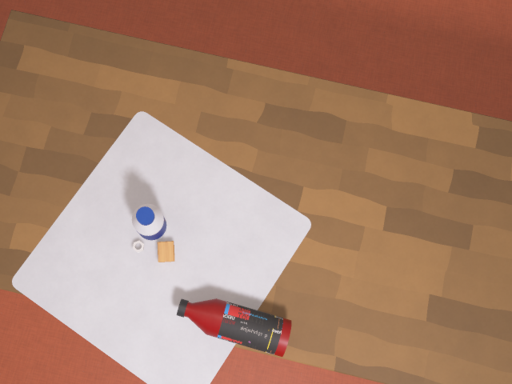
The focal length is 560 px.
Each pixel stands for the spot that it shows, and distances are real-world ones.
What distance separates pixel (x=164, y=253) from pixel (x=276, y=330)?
Around 24 cm

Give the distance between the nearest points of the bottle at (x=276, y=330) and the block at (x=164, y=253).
Around 7 cm

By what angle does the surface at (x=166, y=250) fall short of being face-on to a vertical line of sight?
Around 0 degrees

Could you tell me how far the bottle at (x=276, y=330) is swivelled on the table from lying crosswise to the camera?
Around 15 degrees

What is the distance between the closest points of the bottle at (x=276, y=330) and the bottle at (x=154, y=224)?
Around 12 cm

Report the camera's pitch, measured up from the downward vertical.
Around 13 degrees

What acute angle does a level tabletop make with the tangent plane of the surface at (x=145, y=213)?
Around 0 degrees

